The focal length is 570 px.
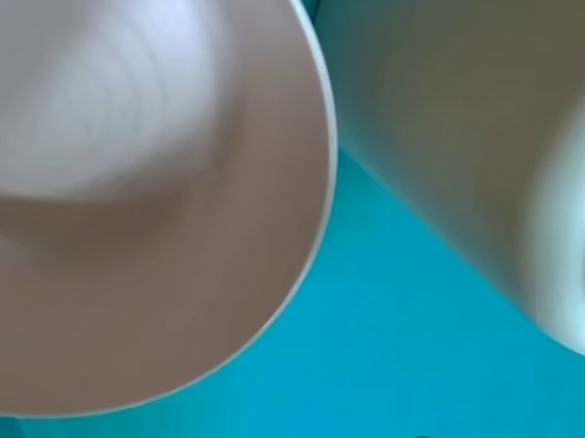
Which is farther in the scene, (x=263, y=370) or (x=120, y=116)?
(x=263, y=370)

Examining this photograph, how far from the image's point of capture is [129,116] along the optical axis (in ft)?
0.46

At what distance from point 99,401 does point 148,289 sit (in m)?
0.03

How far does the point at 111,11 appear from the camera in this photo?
128mm

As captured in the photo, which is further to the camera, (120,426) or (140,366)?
(120,426)

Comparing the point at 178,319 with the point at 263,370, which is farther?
the point at 263,370

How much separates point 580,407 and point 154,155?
0.619 feet

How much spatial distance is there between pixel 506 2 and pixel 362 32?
0.110ft

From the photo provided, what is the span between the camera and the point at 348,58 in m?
0.12

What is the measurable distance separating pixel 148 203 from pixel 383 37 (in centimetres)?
7.4

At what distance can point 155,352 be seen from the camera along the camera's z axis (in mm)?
130

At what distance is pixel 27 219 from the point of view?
0.15 meters

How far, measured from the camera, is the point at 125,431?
0.20m

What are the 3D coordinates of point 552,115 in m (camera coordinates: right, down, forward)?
(0.030, -0.012, 0.075)

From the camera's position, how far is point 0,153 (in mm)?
138

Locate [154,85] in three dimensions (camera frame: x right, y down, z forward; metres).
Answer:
(-0.034, -0.032, 0.138)

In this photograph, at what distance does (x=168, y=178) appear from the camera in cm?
14.8

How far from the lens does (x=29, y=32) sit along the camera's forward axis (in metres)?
0.13

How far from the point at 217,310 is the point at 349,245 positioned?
0.189ft

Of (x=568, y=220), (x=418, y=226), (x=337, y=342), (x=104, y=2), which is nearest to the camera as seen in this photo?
(x=568, y=220)

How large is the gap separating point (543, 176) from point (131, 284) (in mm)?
101

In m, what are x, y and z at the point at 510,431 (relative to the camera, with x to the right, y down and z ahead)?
(0.084, 0.084, 0.234)

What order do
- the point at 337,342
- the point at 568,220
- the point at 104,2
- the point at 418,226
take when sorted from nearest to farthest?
the point at 568,220 → the point at 104,2 → the point at 418,226 → the point at 337,342
